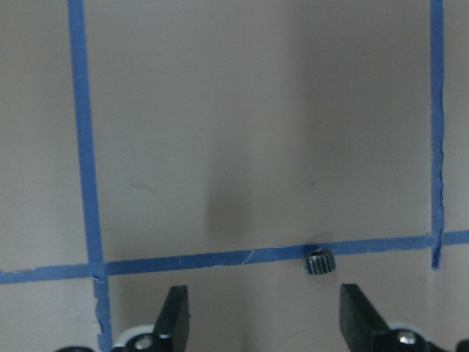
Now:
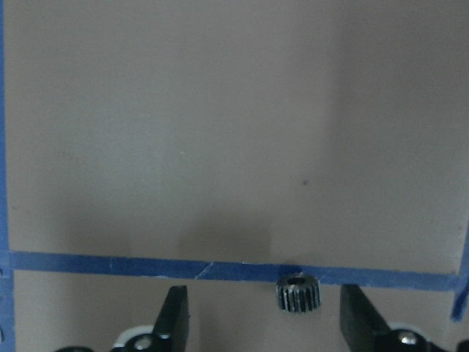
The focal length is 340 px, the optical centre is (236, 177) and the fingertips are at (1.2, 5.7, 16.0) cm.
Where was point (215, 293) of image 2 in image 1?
[258, 273]
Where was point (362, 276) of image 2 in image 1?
[363, 246]
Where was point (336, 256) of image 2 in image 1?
[342, 233]
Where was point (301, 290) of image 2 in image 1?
[322, 257]
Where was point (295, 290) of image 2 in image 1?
[318, 258]
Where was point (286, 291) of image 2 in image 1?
[311, 260]
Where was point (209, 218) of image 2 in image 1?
[247, 218]
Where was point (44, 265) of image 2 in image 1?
[130, 270]
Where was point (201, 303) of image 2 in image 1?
[247, 282]
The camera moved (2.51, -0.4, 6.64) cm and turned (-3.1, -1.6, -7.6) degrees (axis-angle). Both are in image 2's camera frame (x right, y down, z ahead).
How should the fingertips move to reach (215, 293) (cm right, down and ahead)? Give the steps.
Same point in image 1: (258, 273)
Lens distortion: small
Corrected for the turn = (258, 273) rotated by (3.1, 1.6, 7.6) degrees = (256, 256)
Parallax in x = 256 - 215 = 41 px
Pixels from centre = 256 - 236 = 20 px
Depth = (focal length * move right - pixels from centre * move ahead) / parallax = (340 * 2.51 - 20 * 6.64) / 41 = (853.4 - 132.8) / 41 = 720.6 / 41 = 17.6 cm
Right of the camera = (x - centre x) * depth / focal length = (215 - 236) * 17.6 / 340 = -1.1 cm
Down from the camera = (y - centre y) * depth / focal length = (293 - 177) * 17.6 / 340 = 6.0 cm
From the fingertips = (right, down, depth) - fingertips = (-1.1, 6.0, 17.6) - (1.2, 5.7, 16.0) = (-2.3, 0.3, 1.6) cm
Between the fingers? no
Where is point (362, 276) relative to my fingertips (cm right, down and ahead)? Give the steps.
Same point in image 1: (363, 246)
Lens distortion: small
Corrected for the turn = (363, 246) rotated by (3.1, 1.6, 7.6) degrees = (363, 244)
Parallax in y = 244 - 276 = -32 px
Pixels from centre = 244 - 177 = 67 px
Depth = (focal length * move down - pixels from centre * move ahead) / parallax = (340 * (-0.4) - 67 * 6.64) / (-32) = (-136 - 444.88) / (-32) = -580.88 / (-32) = 18.2 cm
Right of the camera = (x - centre x) * depth / focal length = (362 - 236) * 18.2 / 340 = 6.7 cm
Down from the camera = (y - centre y) * depth / focal length = (276 - 177) * 18.2 / 340 = 5.3 cm
From the fingertips = (right, down, depth) - fingertips = (6.7, 5.3, 18.2) - (1.2, 5.7, 16.0) = (5.5, -0.4, 2.2) cm
Between the fingers? no
